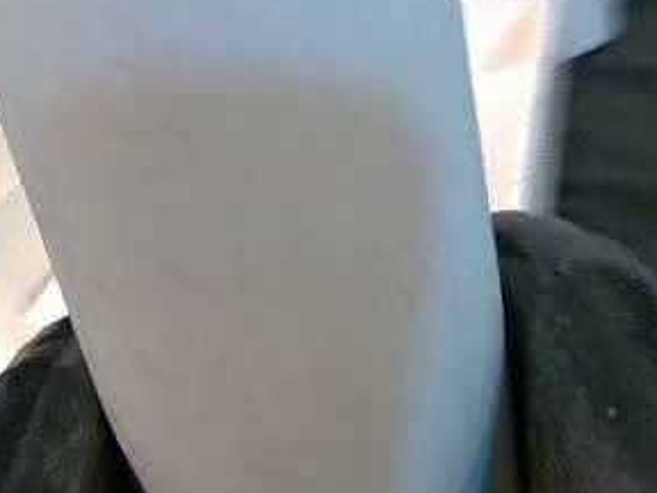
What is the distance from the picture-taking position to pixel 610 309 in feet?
0.230

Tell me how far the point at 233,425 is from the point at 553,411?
0.023 metres

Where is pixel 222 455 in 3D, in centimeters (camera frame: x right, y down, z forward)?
(-0.8, 1.5, 6.7)

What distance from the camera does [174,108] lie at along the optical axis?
5.7 centimetres

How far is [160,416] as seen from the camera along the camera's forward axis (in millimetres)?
68

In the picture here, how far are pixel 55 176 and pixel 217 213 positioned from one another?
0.038 ft

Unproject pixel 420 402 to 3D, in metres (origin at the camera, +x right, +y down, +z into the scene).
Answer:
(0.006, 0.011, 0.067)

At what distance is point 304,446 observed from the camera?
66 mm

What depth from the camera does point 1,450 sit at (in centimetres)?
6.3

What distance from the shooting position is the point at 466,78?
6.3 centimetres

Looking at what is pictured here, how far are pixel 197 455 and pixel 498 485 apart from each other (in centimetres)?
2.4

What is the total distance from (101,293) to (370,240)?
2.0 cm

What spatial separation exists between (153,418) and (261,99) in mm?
26

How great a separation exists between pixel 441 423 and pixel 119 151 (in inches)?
1.19

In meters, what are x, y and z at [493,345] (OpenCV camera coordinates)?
(0.012, 0.007, 0.072)

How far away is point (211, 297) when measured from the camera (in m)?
0.063

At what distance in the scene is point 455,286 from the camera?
0.066 meters

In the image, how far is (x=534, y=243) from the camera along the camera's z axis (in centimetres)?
7.9
